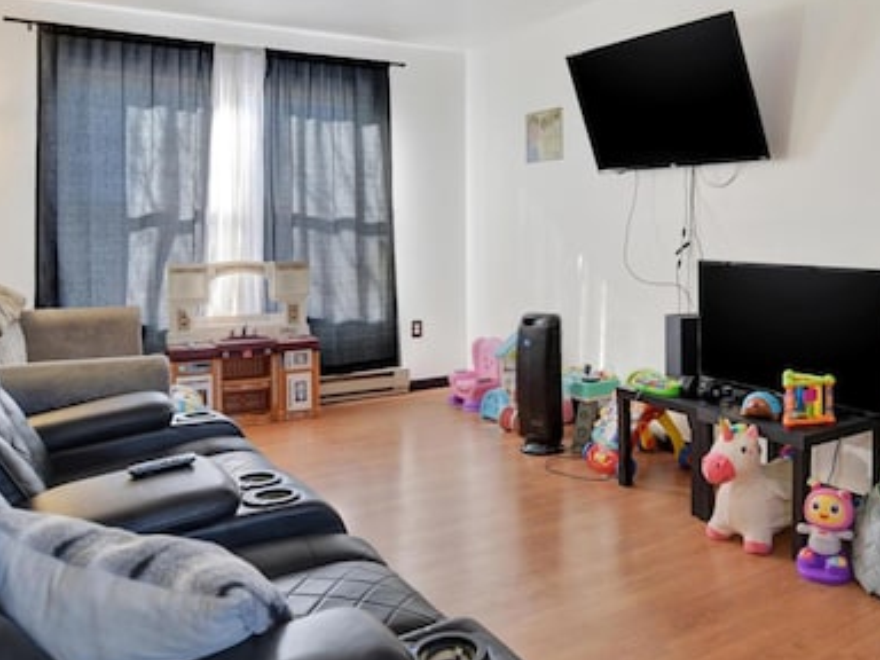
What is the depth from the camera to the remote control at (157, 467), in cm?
203.5
